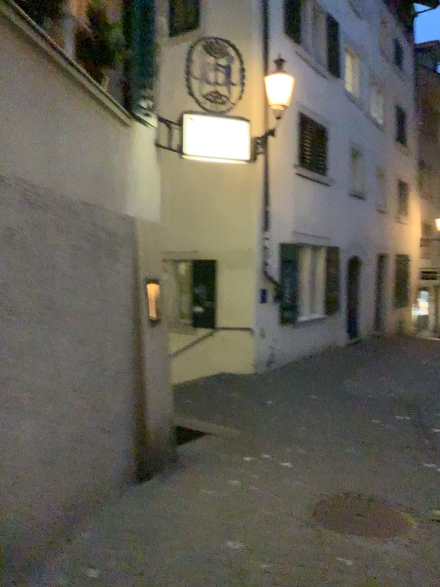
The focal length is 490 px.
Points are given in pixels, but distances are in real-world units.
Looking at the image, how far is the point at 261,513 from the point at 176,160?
3.23m

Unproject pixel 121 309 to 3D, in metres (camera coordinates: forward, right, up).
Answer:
(3.74, -0.74, -0.17)

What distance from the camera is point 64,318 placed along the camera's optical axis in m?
2.79

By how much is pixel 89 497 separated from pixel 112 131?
247 centimetres

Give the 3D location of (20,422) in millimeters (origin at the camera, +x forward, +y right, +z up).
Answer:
(2299, -931, -632)

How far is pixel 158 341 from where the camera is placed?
4.40 m

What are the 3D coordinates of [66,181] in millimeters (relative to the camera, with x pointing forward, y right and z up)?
(2789, -869, 602)

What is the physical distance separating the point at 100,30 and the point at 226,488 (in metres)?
3.49

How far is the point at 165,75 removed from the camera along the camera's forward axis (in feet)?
13.9

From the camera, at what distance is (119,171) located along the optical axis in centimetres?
358

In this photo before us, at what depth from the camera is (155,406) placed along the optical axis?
14.1 feet

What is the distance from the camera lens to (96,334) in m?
3.27

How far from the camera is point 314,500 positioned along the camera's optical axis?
378 cm

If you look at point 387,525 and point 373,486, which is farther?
point 373,486

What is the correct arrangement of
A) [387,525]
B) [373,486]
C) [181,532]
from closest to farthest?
[181,532], [387,525], [373,486]

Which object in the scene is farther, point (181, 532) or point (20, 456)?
point (181, 532)

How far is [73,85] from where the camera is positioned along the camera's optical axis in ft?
9.22

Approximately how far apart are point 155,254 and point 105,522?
239cm

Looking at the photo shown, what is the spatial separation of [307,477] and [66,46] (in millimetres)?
3843

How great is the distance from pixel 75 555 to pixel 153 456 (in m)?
1.71

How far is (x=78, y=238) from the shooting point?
2.97 metres

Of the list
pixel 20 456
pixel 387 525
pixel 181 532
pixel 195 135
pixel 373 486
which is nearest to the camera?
pixel 20 456

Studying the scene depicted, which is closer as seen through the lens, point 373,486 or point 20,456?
point 20,456
